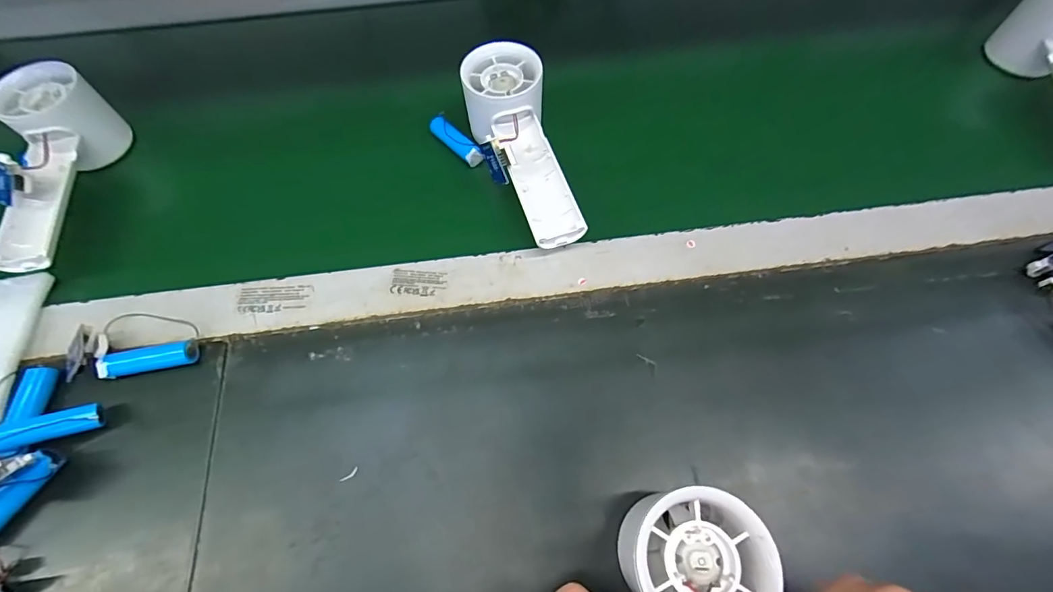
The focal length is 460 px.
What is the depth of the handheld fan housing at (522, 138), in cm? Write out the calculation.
Edges: (492, 41), (548, 248)
Physical size ≈ 14.9 cm
Size in pixels = sqrt((548 - 492)^2 + (248 - 41)^2) = 214 px
Distance = focal length * physical size / size in pixels = 460 * 14.9 / 214 = 32.0 cm
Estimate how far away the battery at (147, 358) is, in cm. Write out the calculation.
Edges: (95, 369), (199, 349)
Physical size ≈ 6.3 cm
Size in pixels = sqrt((199 - 95)^2 + (369 - 349)^2) = 106 px
Distance = focal length * physical size / size in pixels = 460 * 6.3 / 106 = 27.3 cm
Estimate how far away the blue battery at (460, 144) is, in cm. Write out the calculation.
Edges: (432, 119), (480, 163)
Physical size ≈ 5.0 cm
Size in pixels = sqrt((480 - 432)^2 + (163 - 119)^2) = 65 px
Distance = focal length * physical size / size in pixels = 460 * 5.0 / 65 = 35.4 cm
